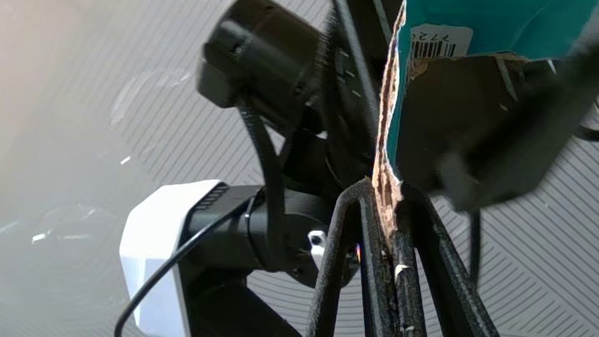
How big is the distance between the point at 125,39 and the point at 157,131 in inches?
5.16

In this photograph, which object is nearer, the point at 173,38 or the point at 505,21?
the point at 505,21

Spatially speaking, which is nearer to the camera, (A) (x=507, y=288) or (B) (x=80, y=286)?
(A) (x=507, y=288)

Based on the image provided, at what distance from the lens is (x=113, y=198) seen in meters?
0.867

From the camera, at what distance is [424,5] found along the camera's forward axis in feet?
0.416

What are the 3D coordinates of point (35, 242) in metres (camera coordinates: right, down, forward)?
(-0.436, 0.123, 0.932)

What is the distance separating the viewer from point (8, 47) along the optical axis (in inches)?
31.83

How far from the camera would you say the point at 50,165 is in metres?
0.870

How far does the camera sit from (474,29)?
13.4 cm

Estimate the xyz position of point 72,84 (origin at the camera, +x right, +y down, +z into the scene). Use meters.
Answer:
(-0.321, -0.118, 0.811)

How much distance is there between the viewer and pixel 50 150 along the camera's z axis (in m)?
0.859

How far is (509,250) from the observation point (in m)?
0.713

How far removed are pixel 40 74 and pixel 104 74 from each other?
100 mm

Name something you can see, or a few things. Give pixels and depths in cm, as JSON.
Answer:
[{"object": "scrap", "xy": [511, 20], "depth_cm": 13.2}]

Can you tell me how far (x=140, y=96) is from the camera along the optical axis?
2.610 feet

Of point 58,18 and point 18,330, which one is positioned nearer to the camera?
point 58,18

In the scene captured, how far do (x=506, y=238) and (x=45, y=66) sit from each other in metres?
0.679

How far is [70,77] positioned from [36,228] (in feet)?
0.902
